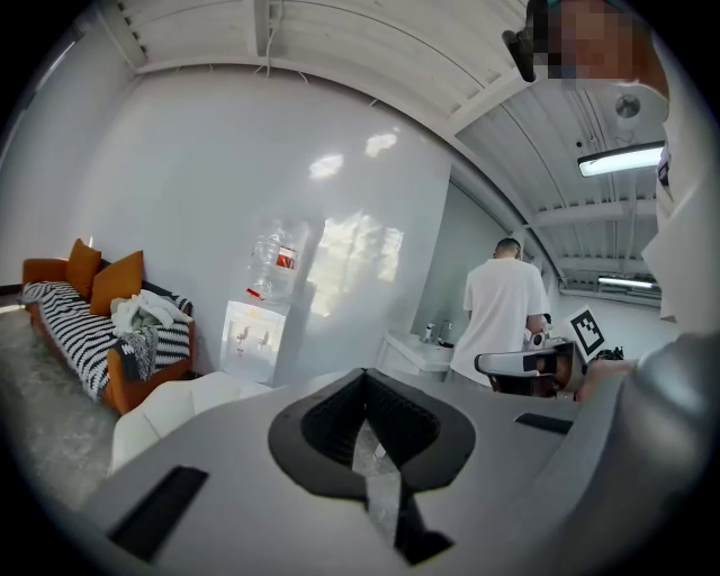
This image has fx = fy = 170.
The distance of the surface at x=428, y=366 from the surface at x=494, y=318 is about 43 cm.
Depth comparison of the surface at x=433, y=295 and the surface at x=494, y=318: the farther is the surface at x=433, y=295.
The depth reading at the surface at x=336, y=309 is 119 cm.
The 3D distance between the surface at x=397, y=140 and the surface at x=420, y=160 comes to 27 cm.
